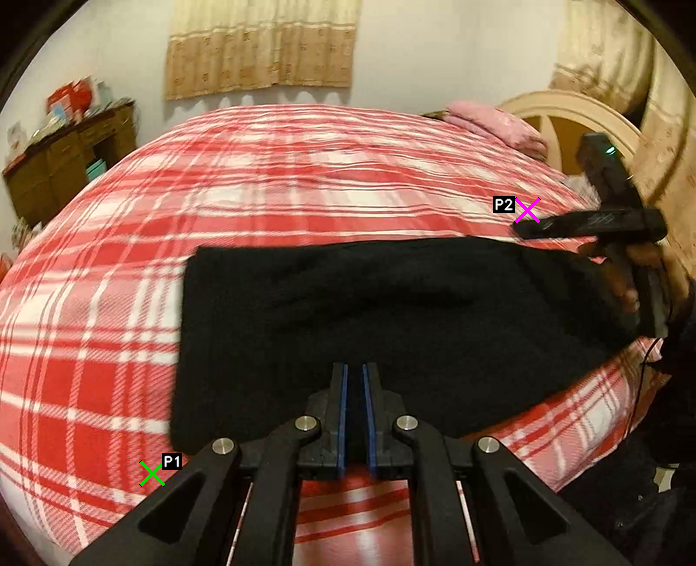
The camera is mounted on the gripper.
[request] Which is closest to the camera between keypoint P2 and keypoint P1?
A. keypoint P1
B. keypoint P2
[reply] A. keypoint P1
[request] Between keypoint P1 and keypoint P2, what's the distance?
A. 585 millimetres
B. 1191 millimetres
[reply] A. 585 millimetres
